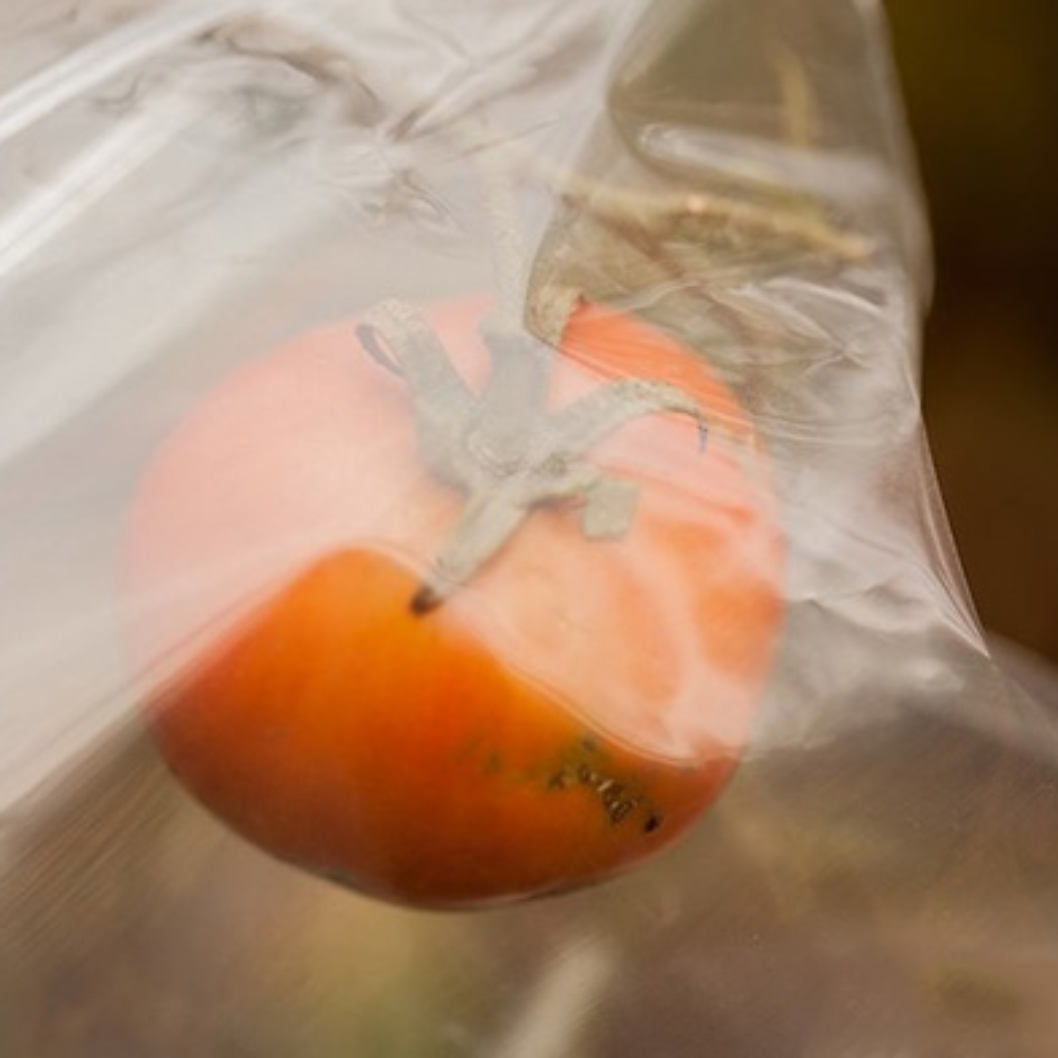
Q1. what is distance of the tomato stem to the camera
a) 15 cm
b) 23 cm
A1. b

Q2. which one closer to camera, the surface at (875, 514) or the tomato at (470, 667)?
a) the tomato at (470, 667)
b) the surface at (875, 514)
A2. a

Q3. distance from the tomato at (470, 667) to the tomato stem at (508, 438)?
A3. 2 cm

